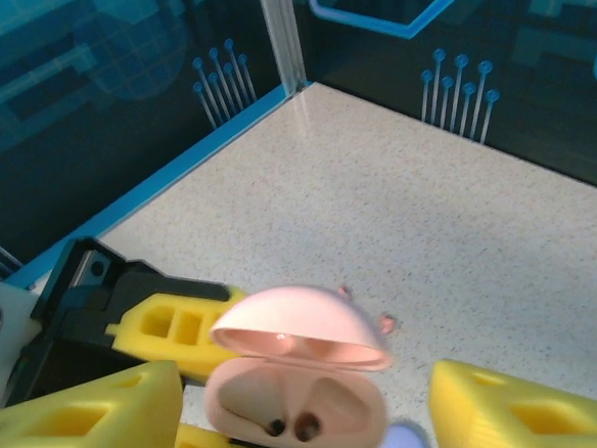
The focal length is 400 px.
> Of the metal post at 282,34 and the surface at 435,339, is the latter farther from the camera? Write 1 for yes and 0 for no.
0
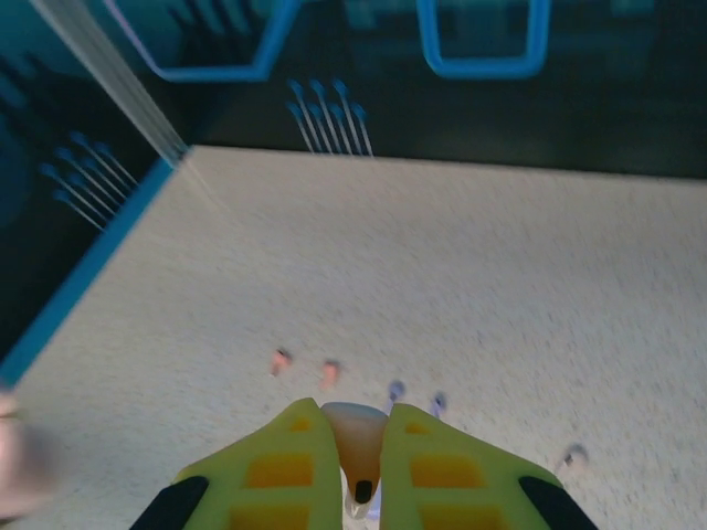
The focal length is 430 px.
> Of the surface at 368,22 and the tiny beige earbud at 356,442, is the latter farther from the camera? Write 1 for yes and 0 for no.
0
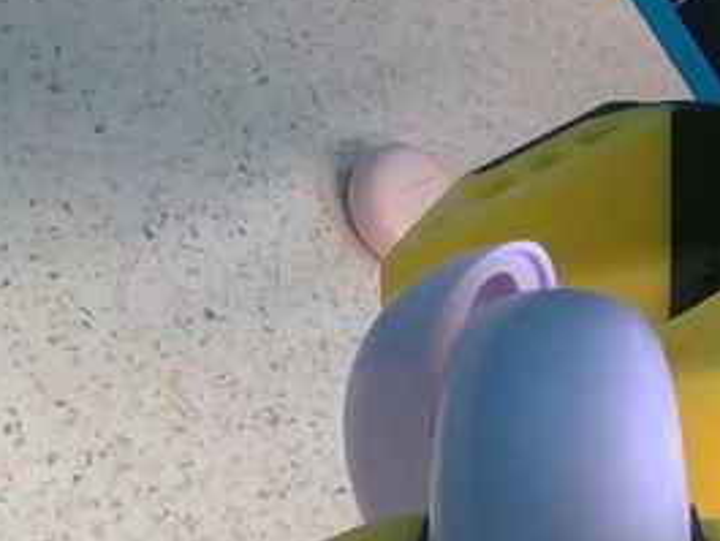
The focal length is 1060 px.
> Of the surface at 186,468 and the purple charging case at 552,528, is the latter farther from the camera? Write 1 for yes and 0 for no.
0
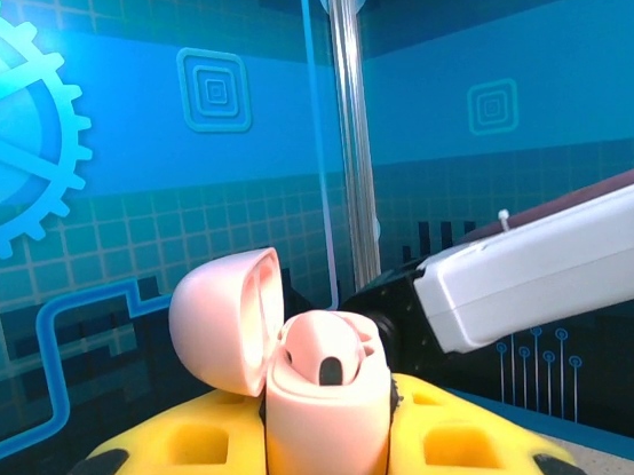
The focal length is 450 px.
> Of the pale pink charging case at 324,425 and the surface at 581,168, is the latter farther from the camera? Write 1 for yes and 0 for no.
1
